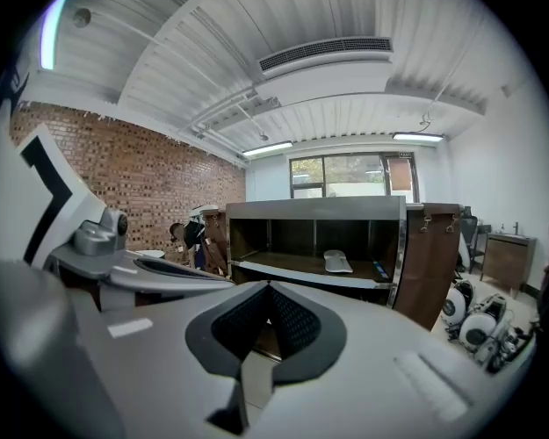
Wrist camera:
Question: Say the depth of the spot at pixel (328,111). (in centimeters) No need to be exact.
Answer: 204cm

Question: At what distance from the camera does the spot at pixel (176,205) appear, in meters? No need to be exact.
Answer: 2.08m

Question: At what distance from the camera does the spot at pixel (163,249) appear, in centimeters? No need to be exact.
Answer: 183cm

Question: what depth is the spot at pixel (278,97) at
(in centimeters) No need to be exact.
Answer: 140cm

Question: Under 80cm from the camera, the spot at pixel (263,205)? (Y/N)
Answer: Y

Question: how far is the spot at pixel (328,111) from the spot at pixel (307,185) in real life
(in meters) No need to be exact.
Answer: 1.97m

